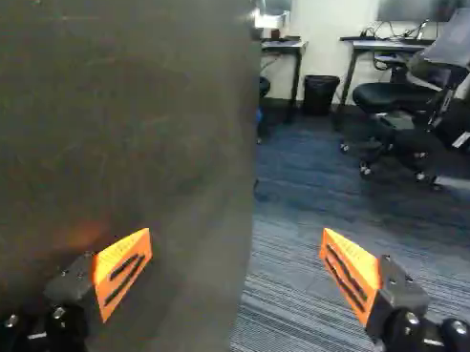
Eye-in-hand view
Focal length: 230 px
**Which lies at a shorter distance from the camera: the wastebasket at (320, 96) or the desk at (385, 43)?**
the desk

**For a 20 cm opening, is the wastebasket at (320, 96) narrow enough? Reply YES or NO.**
NO

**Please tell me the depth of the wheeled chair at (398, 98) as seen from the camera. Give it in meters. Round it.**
1.44 m

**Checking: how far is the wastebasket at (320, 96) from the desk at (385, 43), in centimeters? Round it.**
72 cm

